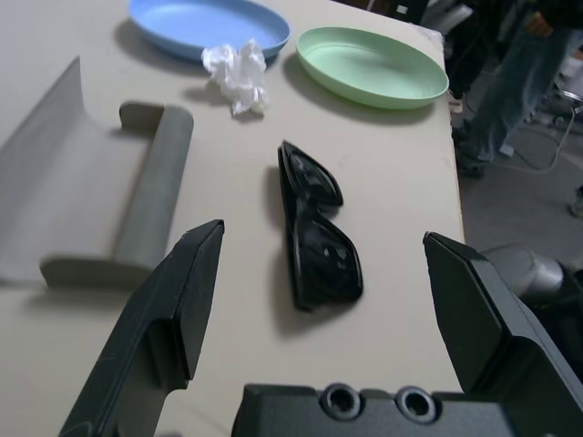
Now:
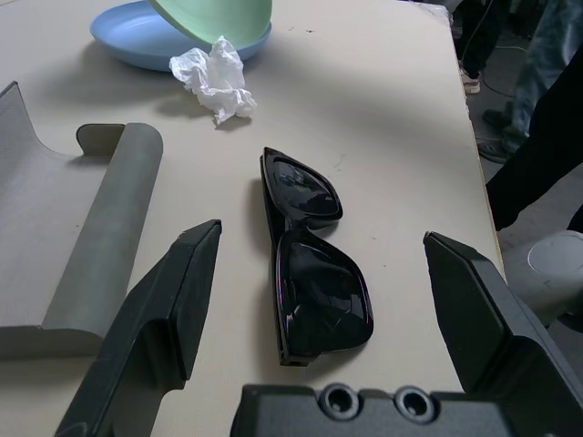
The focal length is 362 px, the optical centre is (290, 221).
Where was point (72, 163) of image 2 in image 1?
[112, 133]
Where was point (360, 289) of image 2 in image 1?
[354, 261]
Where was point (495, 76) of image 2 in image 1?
[477, 99]
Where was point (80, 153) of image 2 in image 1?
[119, 125]
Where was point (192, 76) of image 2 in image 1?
[219, 69]
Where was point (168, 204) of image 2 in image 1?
[197, 178]
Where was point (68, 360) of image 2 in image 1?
[123, 292]
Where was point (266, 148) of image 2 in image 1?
[284, 142]
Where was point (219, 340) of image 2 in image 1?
[243, 289]
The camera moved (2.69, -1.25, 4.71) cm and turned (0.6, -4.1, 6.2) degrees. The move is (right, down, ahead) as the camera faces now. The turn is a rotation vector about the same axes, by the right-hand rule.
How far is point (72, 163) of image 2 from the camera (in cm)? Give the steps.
Match in image 1: (112, 133)
Lens distortion: small
Without the rotation = (112, 133) rotated by (-0.6, 4.1, -6.2) degrees = (136, 157)
Disparity in x = 136 - 72 = 64 px
Pixels from centre = 136 - 290 = -154 px
Depth = (focal length * move right - pixels from centre * move ahead) / disparity = (362 * 2.69 - (-154) * 4.71) / 64 = (973.78 - (-725.34)) / 64 = 1699.12 / 64 = 26.5 cm
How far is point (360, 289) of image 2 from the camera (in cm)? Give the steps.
Match in image 1: (354, 261)
Lens distortion: small
Without the rotation = (354, 261) rotated by (-0.6, 4.1, -6.2) degrees = (385, 257)
Disparity in y = 257 - 289 = -32 px
Pixels from centre = 257 - 221 = 36 px
Depth = (focal length * move down - pixels from centre * move ahead) / disparity = (362 * (-1.25) - 36 * 4.71) / (-32) = (-452.5 - 169.56) / (-32) = -622.06 / (-32) = 19.4 cm
